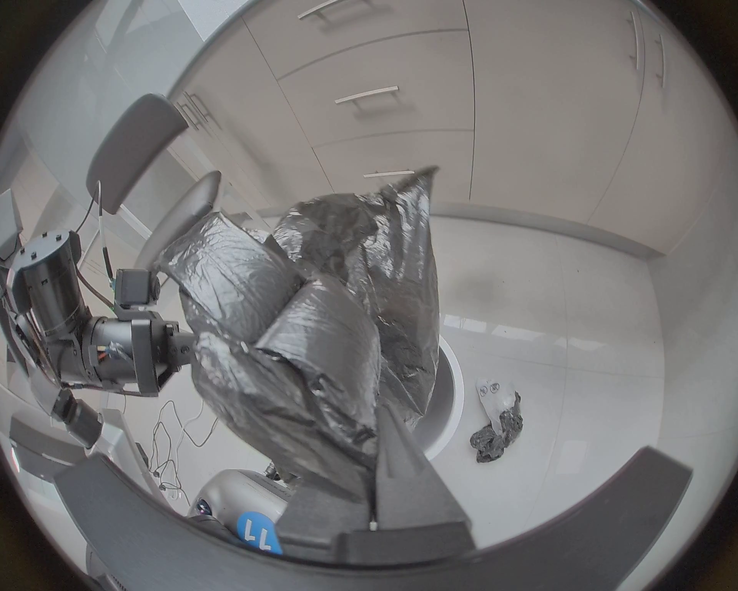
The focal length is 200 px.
Taking depth into account, pixel (483, 388) and pixel (525, 142) are 0.56 metres apart.
Looking at pixel (221, 141) and pixel (388, 144), what sits nearer the lens is pixel (388, 144).
The photo places pixel (522, 307) at a depth of 0.46 metres.
Of the two, pixel (523, 325) and pixel (522, 160), the farther is pixel (523, 325).
Pixel (522, 307) and pixel (388, 144) sit about 0.56 metres from each other.
Seen from the camera, pixel (525, 142) lies at a depth of 0.29 metres.
The distance from pixel (523, 325) to pixel (522, 160) is 0.41 metres.
